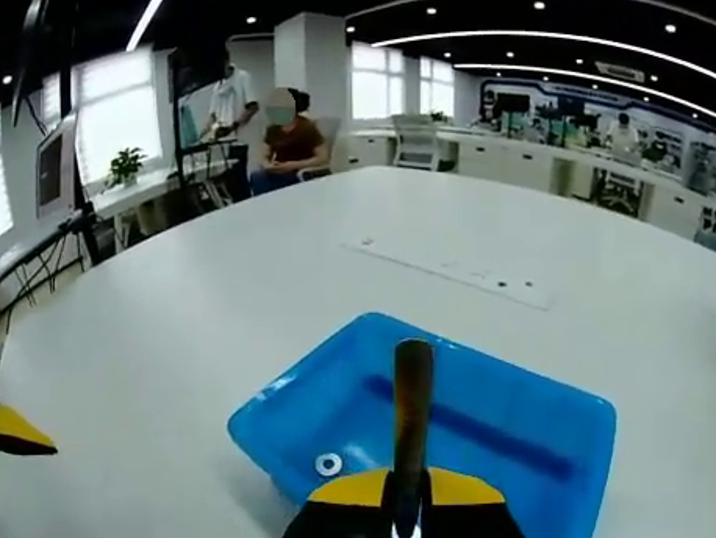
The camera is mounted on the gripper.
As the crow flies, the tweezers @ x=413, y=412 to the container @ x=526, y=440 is 14.1 centimeters.
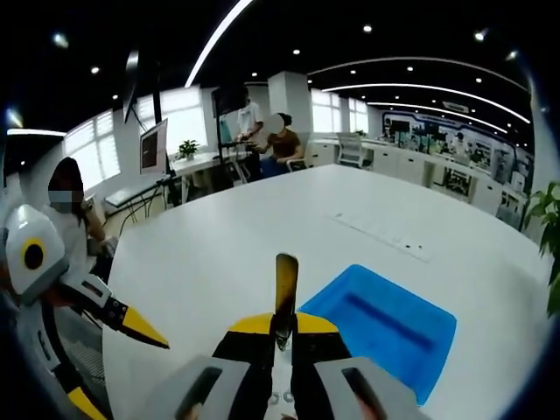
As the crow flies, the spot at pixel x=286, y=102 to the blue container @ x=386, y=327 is 389.7 centimeters.
